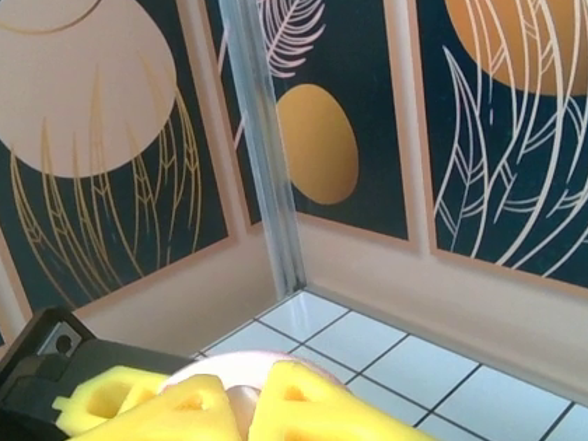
From where the picture was taken, the point at <72, 94> is about 25.7 inches away.
The camera is separated from the point at <114, 296> by 29.2 inches.
From the viewpoint, the point at <352, 290> is farther than the point at <100, 311> by approximately 5.1 inches.
The point at <349, 403> is at a depth of 3.1 inches.
The point at <230, 375> appears at a camera distance of 4.4 inches.
From the viewpoint of this photo, the point at <6, 254> is 25.0 inches away.
From the point at <72, 94> to the point at <349, 403> it is 26.2 inches.
Measured point to point, the point at <352, 290> and the point at <114, 296> are 13.9 inches apart.
